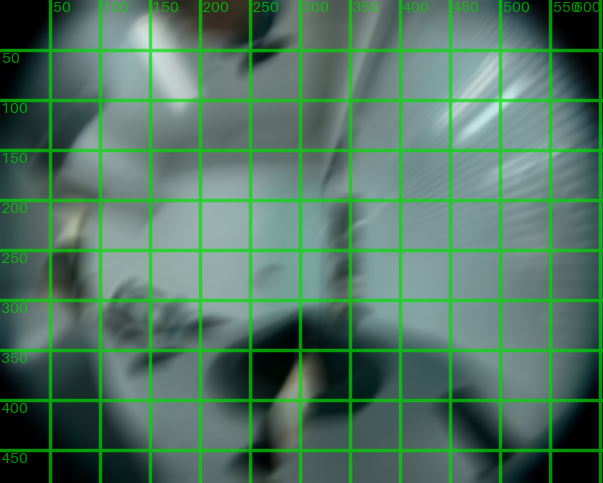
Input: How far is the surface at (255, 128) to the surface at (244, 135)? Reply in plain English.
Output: I get 26 cm.
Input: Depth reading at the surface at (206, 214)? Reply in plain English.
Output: It's roughly 195 cm from the lens.
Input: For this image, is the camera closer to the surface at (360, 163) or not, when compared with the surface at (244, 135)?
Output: yes
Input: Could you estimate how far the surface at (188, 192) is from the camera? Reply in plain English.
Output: The depth is 205 cm.
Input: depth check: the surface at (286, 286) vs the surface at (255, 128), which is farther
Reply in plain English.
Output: The surface at (255, 128) sits farther back.
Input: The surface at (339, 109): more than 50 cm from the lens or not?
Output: yes
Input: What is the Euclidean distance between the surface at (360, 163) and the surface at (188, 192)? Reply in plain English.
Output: I'd say 271 cm.
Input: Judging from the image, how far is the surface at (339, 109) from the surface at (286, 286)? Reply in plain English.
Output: Roughly 224 cm in a straight line.
